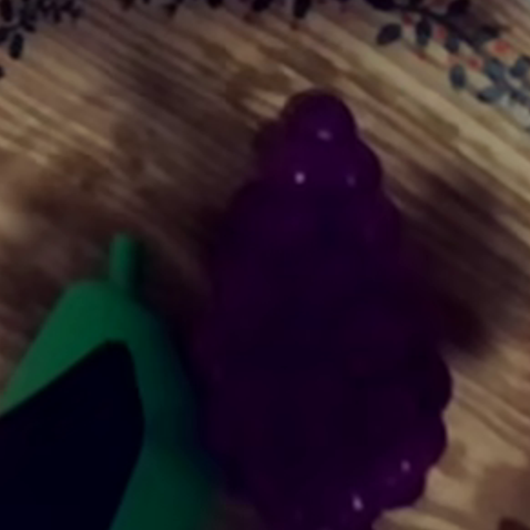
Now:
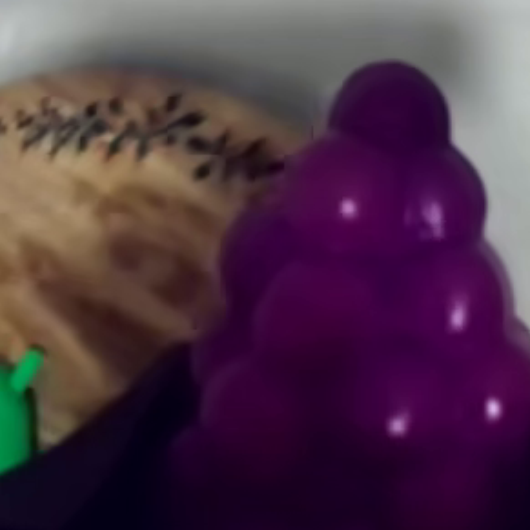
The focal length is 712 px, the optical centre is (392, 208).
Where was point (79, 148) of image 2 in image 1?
[209, 2]
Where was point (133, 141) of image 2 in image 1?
out of view
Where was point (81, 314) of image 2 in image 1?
[201, 227]
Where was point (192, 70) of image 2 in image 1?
out of view
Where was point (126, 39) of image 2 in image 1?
out of view
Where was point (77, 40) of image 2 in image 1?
out of view
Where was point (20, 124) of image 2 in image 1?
out of view
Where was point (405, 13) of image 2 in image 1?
out of view
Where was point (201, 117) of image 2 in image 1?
out of view
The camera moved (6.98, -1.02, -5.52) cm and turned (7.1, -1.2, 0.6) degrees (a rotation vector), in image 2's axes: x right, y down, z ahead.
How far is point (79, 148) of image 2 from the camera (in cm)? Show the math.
Same point in image 1: (209, 2)
Lens distortion: too large to triangulate
Depth by eye ≈ 24.4 cm
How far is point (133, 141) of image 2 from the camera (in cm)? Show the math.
Same point in image 1: out of view, so can't triangulate
Depth by eye ≈ 24.5 cm
